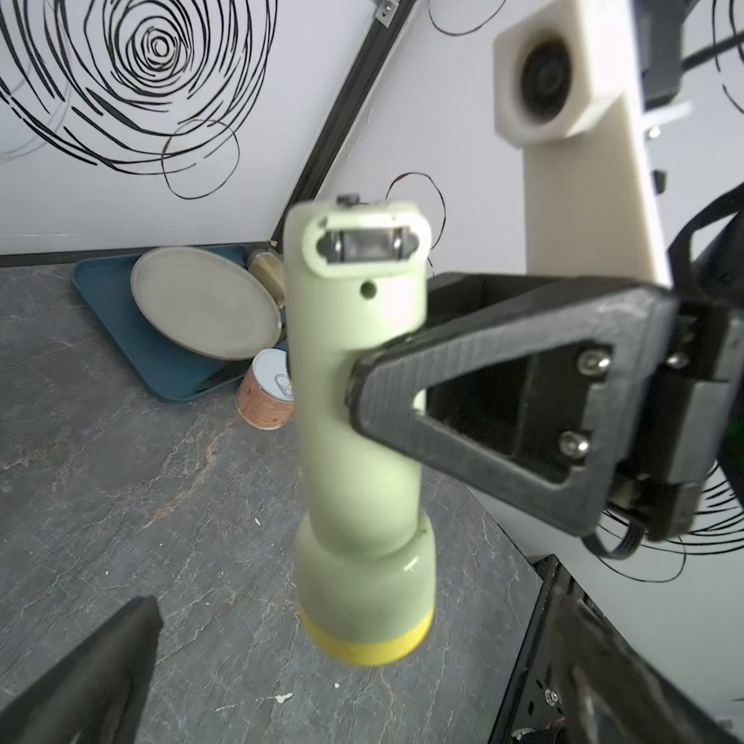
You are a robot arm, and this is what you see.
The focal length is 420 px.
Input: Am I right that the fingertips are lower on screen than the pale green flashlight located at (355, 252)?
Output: Yes.
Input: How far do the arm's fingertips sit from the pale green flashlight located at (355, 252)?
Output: I estimate 7.6cm.
